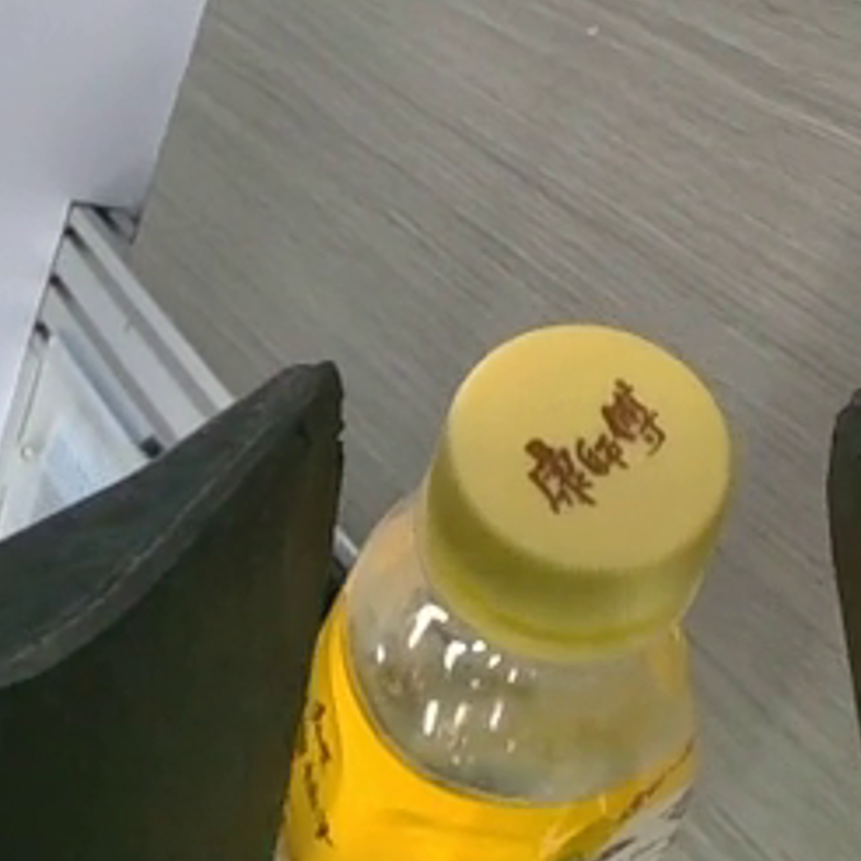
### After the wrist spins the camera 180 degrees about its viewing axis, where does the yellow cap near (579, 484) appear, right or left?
Left

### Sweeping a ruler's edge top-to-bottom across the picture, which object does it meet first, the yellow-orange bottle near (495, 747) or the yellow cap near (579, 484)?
The yellow cap

